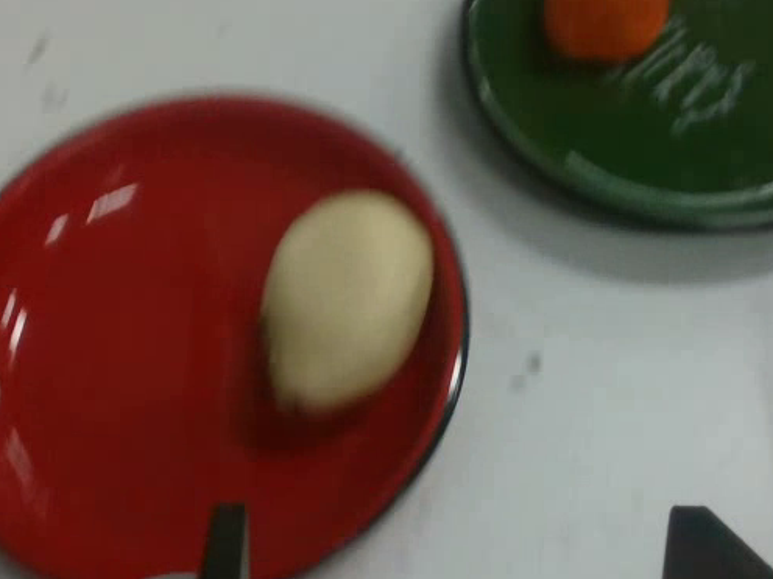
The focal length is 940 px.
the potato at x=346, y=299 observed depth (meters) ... 0.38
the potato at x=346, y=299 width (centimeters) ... 7
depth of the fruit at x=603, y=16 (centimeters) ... 46
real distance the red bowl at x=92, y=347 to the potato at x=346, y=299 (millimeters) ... 137
